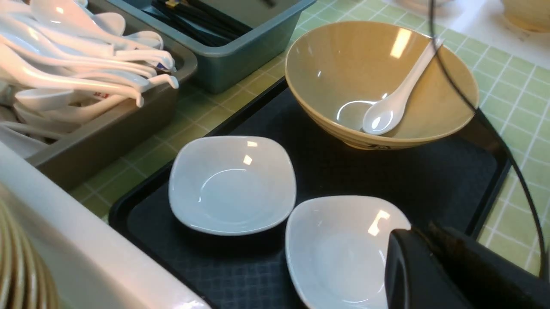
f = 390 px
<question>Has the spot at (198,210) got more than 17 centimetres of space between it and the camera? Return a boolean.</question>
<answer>true</answer>
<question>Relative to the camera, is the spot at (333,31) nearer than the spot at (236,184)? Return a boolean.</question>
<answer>false</answer>
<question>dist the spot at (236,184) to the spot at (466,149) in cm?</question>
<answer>29.8</answer>
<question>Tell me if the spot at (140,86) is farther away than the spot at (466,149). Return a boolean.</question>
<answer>false</answer>
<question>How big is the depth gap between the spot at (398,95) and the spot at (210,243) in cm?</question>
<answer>12.5</answer>
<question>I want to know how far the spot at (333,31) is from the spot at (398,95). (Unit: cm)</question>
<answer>12.2</answer>
